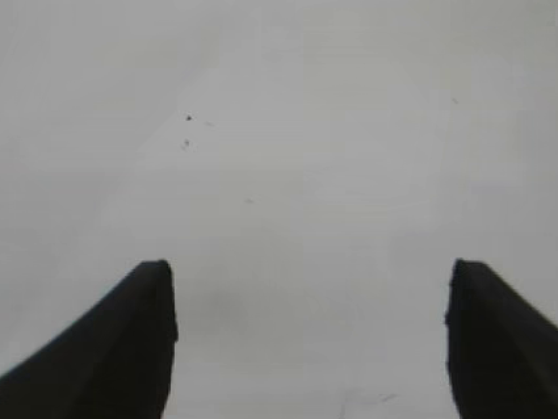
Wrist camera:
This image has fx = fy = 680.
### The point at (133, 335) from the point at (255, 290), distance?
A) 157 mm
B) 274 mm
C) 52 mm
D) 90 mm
B

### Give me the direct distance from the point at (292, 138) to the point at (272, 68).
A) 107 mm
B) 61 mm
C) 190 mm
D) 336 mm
B

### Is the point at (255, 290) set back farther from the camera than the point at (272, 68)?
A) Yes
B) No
B

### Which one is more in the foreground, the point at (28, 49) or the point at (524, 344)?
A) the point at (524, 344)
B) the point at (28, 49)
A

